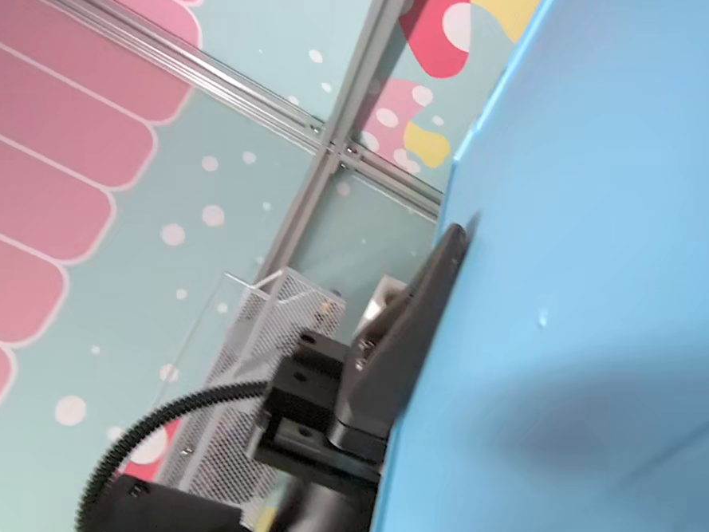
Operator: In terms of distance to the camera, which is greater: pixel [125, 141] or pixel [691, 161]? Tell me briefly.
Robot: Pixel [125, 141], by depth.
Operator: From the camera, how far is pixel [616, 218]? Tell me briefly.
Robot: The camera is 8.5 centimetres from pixel [616, 218].
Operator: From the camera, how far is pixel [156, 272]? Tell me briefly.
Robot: About 79.0 centimetres from the camera.
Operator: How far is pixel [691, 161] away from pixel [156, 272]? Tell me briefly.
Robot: It comes to 78.6 centimetres.
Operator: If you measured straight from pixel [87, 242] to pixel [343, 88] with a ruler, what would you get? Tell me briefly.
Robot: They're about 39.7 centimetres apart.
